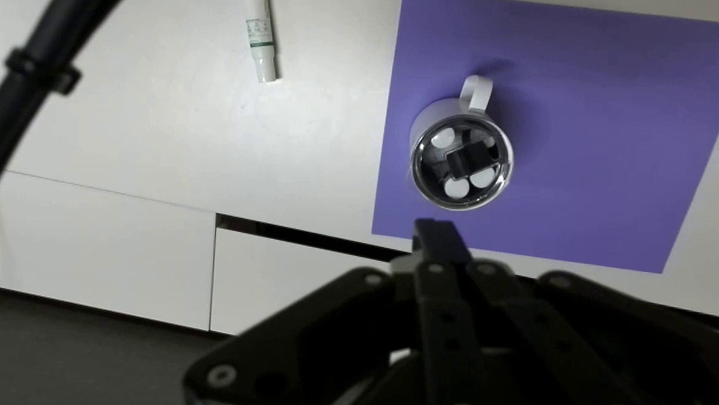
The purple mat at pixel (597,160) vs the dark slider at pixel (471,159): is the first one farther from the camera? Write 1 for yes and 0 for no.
1

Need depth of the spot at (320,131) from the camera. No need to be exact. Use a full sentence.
The camera depth at the spot at (320,131) is 485 mm.

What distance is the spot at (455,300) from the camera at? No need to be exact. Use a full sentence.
The distance between the lens and the spot at (455,300) is 105 mm.

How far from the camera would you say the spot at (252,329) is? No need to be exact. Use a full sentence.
Relative to the camera, the spot at (252,329) sits at a depth of 100 mm.

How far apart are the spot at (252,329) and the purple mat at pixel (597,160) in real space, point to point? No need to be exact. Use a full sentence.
The direct distance between the spot at (252,329) and the purple mat at pixel (597,160) works out to 463 mm.

